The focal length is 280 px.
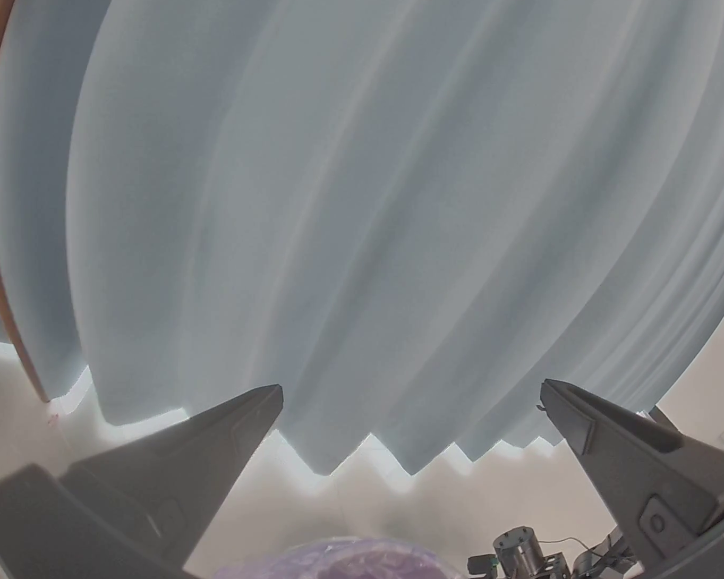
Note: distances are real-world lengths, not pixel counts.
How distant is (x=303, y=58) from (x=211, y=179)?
0.157 meters

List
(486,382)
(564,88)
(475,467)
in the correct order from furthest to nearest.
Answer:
(475,467)
(486,382)
(564,88)

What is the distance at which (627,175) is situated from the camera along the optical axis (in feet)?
0.807

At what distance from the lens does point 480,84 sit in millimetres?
212

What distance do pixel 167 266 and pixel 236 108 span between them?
0.642 ft

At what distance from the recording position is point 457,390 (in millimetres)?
462

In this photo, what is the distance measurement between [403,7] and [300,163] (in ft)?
0.425

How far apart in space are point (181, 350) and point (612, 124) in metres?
0.715

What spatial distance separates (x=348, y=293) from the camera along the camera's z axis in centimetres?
35.7

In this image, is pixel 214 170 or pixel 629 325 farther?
pixel 629 325

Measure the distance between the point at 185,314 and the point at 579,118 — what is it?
51.6 centimetres

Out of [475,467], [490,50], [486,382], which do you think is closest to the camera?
[490,50]

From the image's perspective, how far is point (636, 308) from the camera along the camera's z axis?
449 millimetres

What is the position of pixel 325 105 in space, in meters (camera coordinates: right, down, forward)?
(-0.030, -0.127, 0.168)

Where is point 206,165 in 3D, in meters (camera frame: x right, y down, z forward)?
(-0.165, -0.121, 0.251)

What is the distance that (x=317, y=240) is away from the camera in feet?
1.025

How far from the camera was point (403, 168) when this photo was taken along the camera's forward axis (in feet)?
0.903

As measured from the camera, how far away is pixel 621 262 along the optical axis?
0.379 m

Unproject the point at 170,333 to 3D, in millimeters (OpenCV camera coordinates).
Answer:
(-276, 68, 361)

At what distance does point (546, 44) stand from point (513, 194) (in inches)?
6.42

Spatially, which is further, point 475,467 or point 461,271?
point 475,467

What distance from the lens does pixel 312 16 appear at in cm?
16.0

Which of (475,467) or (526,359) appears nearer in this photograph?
(526,359)
